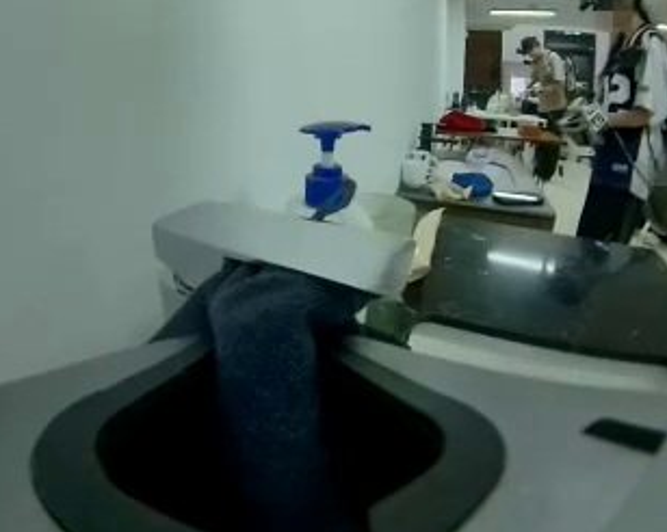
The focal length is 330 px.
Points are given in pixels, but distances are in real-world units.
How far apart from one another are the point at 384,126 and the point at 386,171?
136 mm

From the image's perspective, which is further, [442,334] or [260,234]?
[442,334]

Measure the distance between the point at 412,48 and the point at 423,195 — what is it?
19.29 inches

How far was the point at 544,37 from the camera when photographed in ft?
11.877

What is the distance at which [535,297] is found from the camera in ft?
1.276

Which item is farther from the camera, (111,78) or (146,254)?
(146,254)

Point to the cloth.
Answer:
(278,461)

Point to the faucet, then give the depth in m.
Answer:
(291, 243), 0.125 m

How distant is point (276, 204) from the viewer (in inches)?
12.81

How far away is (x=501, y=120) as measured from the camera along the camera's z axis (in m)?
3.103

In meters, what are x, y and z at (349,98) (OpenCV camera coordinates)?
(0.034, -0.259, 0.471)

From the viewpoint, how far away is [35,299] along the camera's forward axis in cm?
12.0

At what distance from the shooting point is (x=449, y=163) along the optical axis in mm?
1311

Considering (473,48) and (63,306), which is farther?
(473,48)

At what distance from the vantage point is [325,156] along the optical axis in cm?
20.7

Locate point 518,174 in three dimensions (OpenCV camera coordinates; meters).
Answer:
(0.759, -0.330, 1.249)

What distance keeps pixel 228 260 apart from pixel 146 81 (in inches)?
4.79

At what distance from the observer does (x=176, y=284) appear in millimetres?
132

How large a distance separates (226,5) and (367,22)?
0.410 metres
